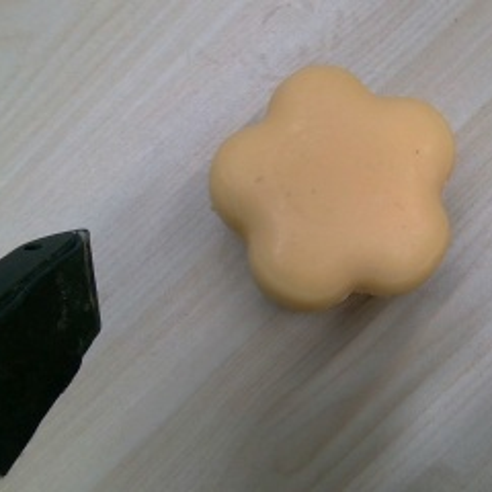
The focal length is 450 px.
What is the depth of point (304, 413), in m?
0.135
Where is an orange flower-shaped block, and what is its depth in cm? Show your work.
Position in the image: (331, 185)
Opposite edges: (332, 66), (332, 306)
Size in pixels = 306 - 66 = 240 px
True size ≈ 6.2 cm
Depth = focal length × true size / size in pixels = 450 × 6.2 / 240 = 11.6 cm
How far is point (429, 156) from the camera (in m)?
0.109
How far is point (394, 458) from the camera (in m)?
0.132
